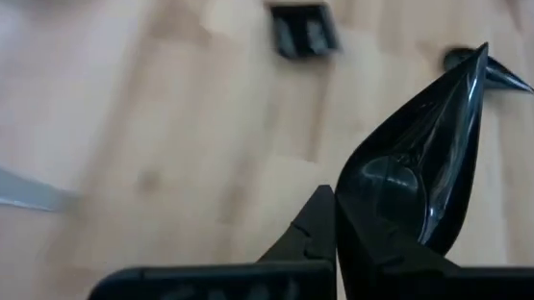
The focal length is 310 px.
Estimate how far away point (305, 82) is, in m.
0.294
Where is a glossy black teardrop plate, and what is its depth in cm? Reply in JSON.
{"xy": [406, 176], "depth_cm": 12.1}
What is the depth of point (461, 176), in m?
0.123
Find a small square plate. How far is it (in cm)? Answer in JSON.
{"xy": [303, 25], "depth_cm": 30.3}
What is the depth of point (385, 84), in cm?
30.9
